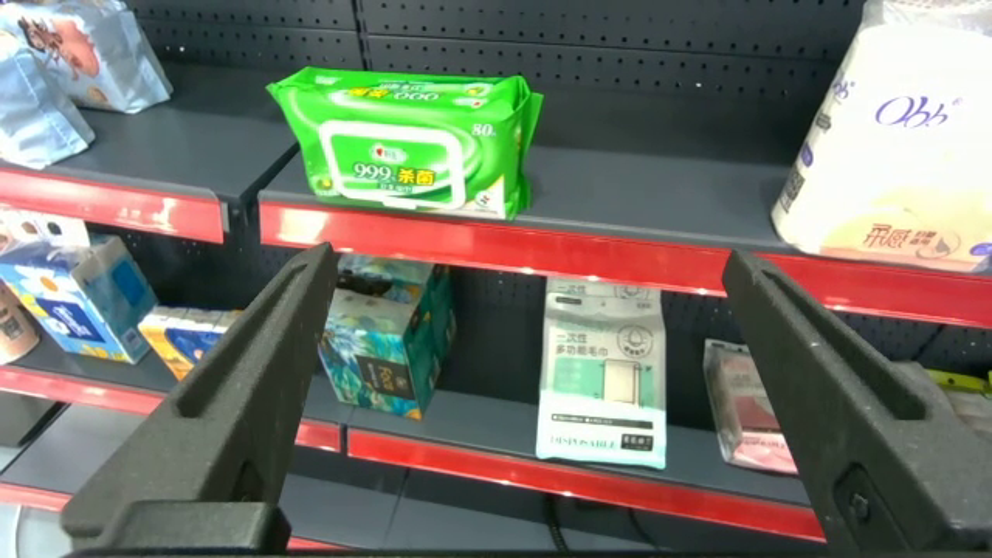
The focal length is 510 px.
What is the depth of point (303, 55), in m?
0.64
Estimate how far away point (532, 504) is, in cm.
92.6
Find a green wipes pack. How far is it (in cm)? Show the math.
Location: (414, 140)
Opposite edges: (400, 208), (406, 74)
Apparent span = √((406 − 400)² + (208 − 74)²) = 134 px
Actual span ≈ 10.3 cm
Depth = focal length × actual span / apparent span = 510 × 10.3 / 134 = 39.2 cm
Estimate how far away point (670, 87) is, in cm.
59.5
